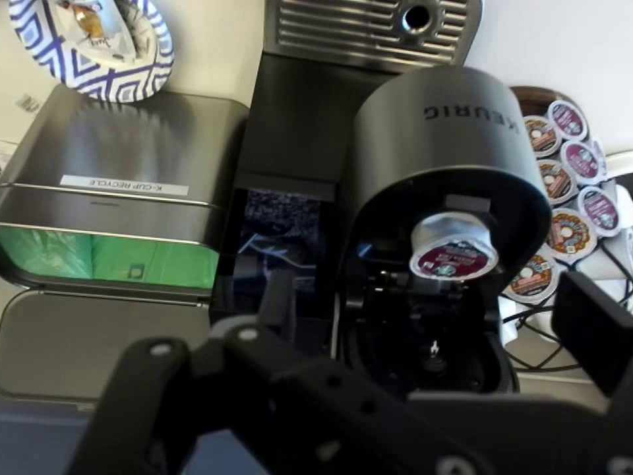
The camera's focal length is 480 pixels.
Question: The white container at (452,246) — depth? [metres] Number only.
Answer: 0.271

Question: Of the opened coffee maker at (428,134) and the surface at (273,20), which sits deeper in the scene?
Answer: surface at (273,20)

Question: The surface at (605,186) is it farther from camera than the surface at (253,331)? (yes/no)
Answer: yes

Question: Quick one: depth of the surface at (59,74)? [metres] Number only.
Answer: 0.528

Question: please estimate depth for the surface at (421,47)
[metres] Number only.
Answer: 0.473

